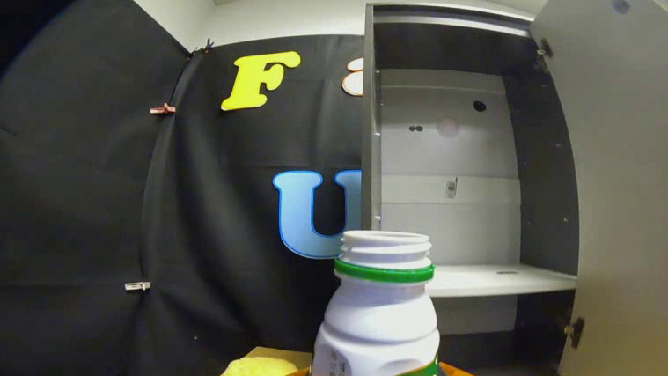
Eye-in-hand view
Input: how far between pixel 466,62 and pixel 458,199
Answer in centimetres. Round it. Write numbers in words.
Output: Forty-four centimetres
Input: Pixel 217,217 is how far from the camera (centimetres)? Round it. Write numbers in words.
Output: Eighty-nine centimetres
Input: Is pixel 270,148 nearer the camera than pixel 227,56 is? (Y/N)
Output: Y
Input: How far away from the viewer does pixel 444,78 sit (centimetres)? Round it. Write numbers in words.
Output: Seventy-two centimetres
